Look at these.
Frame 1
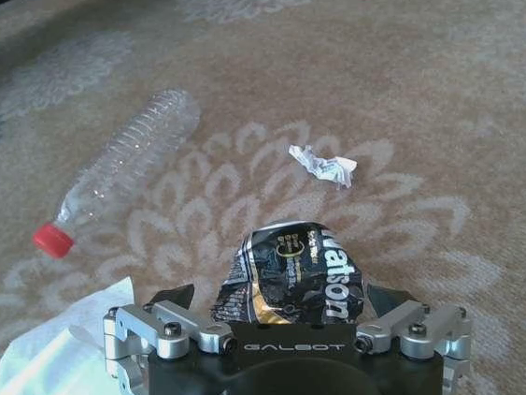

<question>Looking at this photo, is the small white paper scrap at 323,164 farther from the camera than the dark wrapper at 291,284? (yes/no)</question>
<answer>Yes.</answer>
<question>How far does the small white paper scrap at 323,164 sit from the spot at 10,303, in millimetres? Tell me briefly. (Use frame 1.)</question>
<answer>It's about 325 mm.</answer>
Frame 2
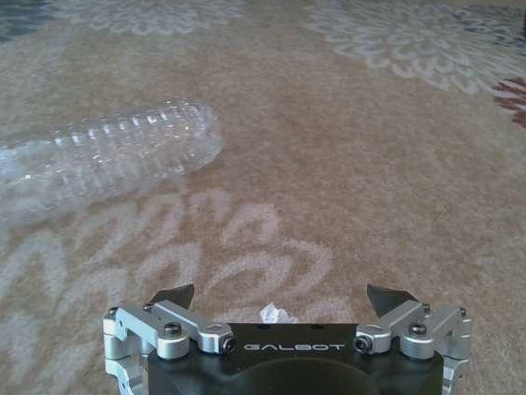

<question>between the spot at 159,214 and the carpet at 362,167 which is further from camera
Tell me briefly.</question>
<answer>The carpet at 362,167 is more distant.</answer>
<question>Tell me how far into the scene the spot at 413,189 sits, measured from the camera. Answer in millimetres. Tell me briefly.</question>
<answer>Maybe 345 mm.</answer>
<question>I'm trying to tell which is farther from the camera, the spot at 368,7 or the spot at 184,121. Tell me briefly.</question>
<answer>The spot at 368,7 is further.</answer>
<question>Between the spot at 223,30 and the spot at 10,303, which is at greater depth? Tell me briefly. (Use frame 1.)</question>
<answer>The spot at 223,30 is more distant.</answer>
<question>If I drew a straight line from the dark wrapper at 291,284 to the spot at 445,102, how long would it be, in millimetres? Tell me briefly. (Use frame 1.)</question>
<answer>Straight line: 277 mm.</answer>
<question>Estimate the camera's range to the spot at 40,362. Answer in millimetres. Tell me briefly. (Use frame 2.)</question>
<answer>Around 202 mm.</answer>
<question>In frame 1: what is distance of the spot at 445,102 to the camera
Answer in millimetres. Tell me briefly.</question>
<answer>385 mm.</answer>
